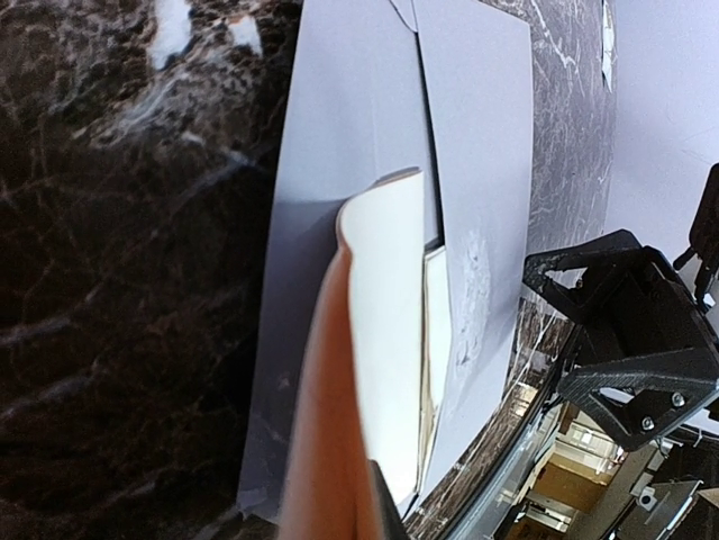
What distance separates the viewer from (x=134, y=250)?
51mm

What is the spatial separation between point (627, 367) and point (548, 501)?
15.783ft

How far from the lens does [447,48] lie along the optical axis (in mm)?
96

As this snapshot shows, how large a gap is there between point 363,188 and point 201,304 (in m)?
0.04

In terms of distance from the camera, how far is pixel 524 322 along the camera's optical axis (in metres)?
0.23

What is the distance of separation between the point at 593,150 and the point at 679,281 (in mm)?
220

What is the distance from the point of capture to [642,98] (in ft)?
1.56

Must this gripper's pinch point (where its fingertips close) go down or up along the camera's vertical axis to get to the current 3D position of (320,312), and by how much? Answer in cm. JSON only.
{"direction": "up", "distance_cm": 4.6}

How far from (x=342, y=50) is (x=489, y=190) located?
0.283ft

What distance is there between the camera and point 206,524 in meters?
0.07

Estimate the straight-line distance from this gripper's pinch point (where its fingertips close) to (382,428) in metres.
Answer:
0.02

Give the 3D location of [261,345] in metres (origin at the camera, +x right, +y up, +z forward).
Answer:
(-0.018, -0.015, 0.074)

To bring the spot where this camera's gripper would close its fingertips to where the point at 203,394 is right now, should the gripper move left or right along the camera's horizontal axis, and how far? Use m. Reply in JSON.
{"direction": "left", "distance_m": 0.030}

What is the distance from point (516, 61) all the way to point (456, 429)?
0.573 feet

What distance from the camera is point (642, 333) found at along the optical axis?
0.17m

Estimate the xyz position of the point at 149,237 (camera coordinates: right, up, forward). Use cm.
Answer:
(-3.0, 0.5, 5.2)

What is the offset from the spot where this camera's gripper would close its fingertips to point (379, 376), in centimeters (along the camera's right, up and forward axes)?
(0.6, 2.5, 1.2)

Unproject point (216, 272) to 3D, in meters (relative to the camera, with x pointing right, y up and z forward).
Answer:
(-0.023, 0.000, 0.063)

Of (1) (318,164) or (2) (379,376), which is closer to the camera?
(1) (318,164)

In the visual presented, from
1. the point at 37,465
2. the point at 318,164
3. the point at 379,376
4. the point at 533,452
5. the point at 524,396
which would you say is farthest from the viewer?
the point at 533,452

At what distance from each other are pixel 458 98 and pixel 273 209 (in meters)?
0.07

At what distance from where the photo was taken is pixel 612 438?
14.8cm

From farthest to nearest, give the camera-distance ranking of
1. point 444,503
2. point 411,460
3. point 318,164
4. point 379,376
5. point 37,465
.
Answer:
point 444,503 > point 411,460 > point 379,376 > point 318,164 > point 37,465

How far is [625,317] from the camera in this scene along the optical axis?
0.606ft

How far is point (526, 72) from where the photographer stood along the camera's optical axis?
0.14m

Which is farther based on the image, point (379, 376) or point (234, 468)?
point (379, 376)

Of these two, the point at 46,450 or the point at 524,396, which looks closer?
the point at 46,450
